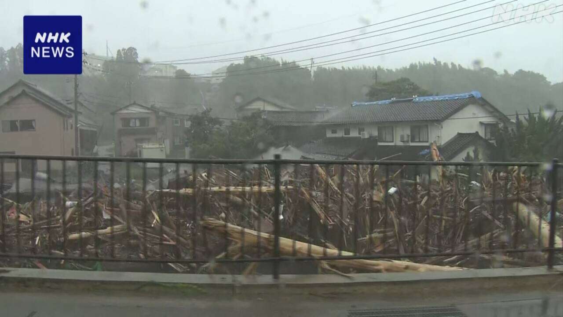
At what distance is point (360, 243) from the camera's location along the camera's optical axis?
490 cm

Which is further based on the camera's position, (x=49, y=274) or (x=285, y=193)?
(x=285, y=193)

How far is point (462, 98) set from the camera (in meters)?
13.0

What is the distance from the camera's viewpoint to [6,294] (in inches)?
148

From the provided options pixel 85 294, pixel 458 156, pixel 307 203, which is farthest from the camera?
pixel 458 156

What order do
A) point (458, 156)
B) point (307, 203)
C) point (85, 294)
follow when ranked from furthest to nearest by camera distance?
point (458, 156), point (307, 203), point (85, 294)

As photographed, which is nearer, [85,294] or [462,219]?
[85,294]

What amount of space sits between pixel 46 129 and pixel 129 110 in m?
2.28

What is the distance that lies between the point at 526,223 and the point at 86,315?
4808 mm

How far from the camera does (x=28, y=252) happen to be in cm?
426

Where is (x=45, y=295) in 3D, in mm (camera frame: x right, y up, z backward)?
(-2046, -1184, -3768)

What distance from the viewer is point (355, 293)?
394 cm

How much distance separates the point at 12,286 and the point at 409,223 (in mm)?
4054

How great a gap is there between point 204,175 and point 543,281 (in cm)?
363

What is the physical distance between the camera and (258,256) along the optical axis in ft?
13.9

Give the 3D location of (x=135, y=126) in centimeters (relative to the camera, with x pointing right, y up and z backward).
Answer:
(-419, 92, -1248)

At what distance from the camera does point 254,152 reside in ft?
38.9

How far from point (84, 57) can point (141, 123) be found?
2.42 meters

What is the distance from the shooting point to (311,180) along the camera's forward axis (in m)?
4.60

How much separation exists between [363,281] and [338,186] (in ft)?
6.69

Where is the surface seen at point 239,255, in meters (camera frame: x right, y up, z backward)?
(-0.41, -0.96, -4.32)

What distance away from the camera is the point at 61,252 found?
175 inches

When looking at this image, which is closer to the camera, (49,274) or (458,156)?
(49,274)
